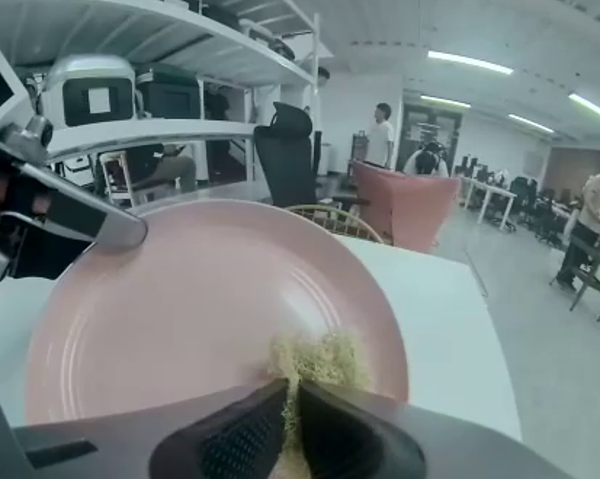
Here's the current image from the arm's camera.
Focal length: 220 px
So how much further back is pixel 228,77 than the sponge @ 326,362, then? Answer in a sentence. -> Behind the sponge @ 326,362, at a greater camera distance, sits pixel 228,77, by 127.2 cm.
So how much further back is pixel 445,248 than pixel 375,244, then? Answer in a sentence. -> Behind pixel 375,244, at a greater camera distance, sits pixel 445,248, by 192.0 cm.
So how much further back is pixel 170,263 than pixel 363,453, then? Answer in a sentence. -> Behind pixel 363,453, at a greater camera distance, sits pixel 170,263, by 11.2 cm.
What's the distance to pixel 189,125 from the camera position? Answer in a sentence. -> Pixel 189,125 appears at a camera distance of 72.4 cm.
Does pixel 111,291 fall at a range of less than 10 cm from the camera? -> no
